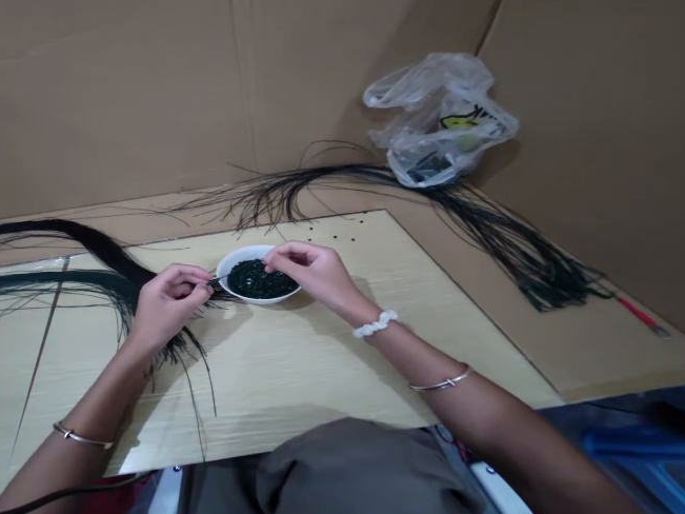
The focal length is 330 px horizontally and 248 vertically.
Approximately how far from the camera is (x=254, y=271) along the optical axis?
0.46 metres

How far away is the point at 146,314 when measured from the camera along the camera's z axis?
0.29 metres

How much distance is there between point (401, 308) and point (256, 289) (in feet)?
0.61

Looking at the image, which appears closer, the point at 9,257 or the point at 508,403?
the point at 508,403

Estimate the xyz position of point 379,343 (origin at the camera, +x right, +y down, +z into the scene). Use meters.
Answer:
(0.032, 0.113, 0.351)

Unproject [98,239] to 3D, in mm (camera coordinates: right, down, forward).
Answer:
(-399, -40, 460)

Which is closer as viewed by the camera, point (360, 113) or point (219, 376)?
point (219, 376)

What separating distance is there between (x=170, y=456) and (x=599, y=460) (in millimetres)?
1120

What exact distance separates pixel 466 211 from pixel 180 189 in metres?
0.51

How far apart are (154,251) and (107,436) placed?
1.089 ft

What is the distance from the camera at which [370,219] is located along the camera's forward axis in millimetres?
593

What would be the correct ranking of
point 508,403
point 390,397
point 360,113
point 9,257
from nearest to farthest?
point 508,403, point 390,397, point 9,257, point 360,113

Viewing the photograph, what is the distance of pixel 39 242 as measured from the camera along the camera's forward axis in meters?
0.44

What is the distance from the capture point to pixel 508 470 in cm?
30.9

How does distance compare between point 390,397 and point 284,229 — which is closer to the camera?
point 390,397

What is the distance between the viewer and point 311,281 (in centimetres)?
34.2

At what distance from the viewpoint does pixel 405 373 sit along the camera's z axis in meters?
0.35

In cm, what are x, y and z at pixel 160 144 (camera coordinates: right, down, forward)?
(-30.5, -25.7, 50.4)

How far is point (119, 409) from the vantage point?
0.26 metres

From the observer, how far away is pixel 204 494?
36.4 centimetres

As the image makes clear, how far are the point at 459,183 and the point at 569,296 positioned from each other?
305 mm

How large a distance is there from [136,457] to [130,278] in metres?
0.29

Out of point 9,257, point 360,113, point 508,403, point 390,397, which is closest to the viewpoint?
point 508,403
